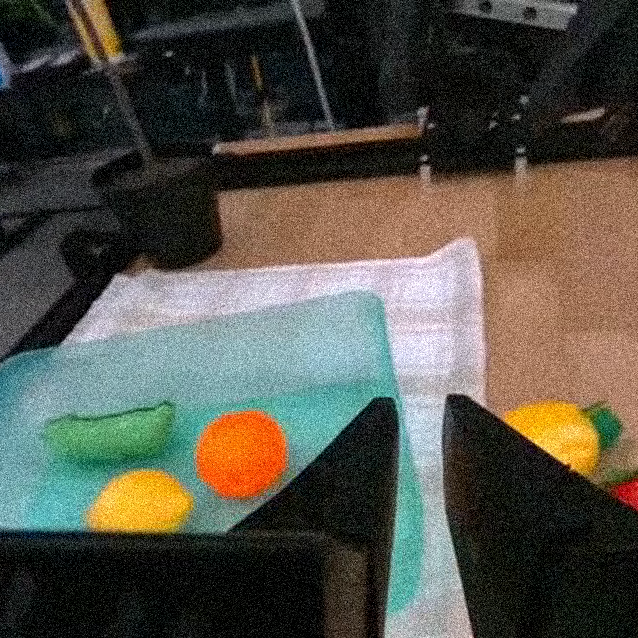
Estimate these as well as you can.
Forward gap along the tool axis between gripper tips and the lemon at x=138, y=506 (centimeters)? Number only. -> 15.1
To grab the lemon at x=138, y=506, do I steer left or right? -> left
